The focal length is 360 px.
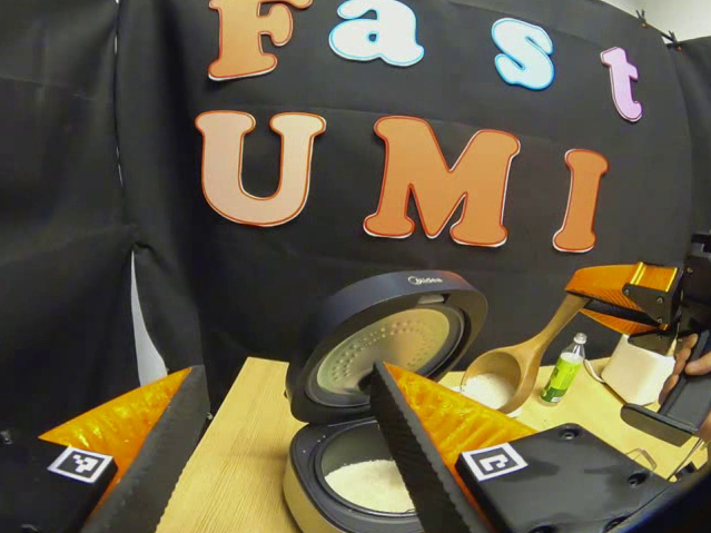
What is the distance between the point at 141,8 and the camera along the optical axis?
2.016 feet

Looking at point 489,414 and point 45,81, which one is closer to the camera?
point 489,414

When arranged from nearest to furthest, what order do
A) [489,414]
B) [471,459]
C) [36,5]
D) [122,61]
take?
[471,459] < [489,414] < [36,5] < [122,61]

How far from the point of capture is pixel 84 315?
2.143ft

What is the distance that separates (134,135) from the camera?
0.748m

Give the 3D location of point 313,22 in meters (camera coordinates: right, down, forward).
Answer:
(-0.072, -0.681, 0.686)

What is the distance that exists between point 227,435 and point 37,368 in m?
0.429

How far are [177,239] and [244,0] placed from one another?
2.602ft

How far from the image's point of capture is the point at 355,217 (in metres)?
0.832

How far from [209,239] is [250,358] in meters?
0.380

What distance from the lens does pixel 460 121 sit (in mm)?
771

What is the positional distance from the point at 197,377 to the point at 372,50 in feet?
2.866

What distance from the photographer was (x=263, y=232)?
857 millimetres

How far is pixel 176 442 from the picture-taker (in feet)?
0.324

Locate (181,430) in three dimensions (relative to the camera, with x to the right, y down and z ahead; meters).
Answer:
(-0.058, 0.071, 0.106)

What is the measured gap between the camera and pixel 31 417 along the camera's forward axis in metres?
0.450

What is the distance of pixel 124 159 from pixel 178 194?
0.194m

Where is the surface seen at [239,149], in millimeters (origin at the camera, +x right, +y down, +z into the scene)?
(-275, -321, 783)

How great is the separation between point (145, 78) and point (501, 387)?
3.500ft

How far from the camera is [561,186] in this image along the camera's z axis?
32.42 inches

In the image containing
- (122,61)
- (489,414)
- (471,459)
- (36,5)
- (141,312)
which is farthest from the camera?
(141,312)

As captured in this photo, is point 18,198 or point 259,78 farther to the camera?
point 259,78

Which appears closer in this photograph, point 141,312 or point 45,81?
point 45,81
